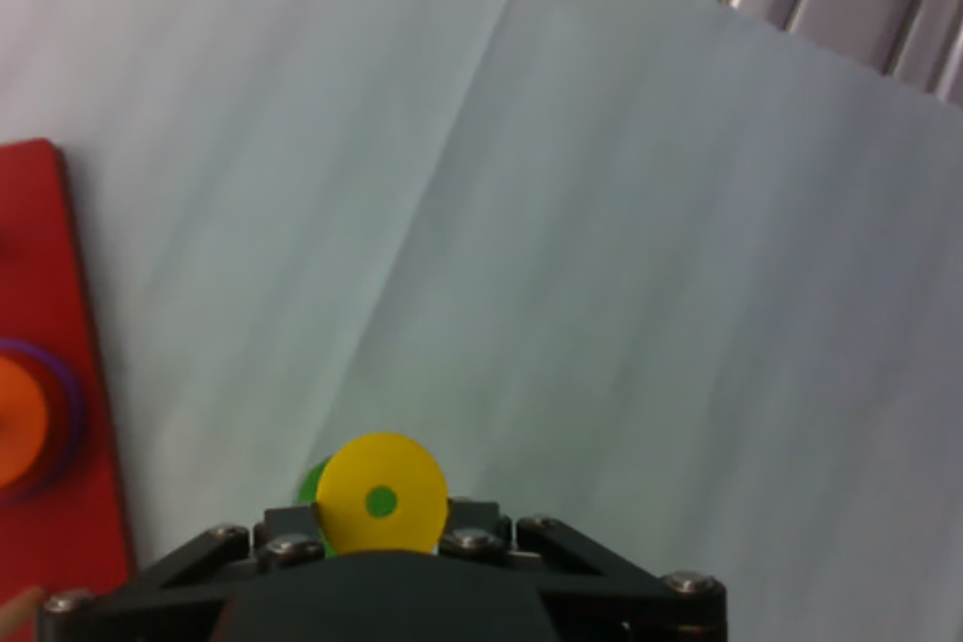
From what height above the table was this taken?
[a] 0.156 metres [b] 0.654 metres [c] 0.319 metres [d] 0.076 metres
[c]

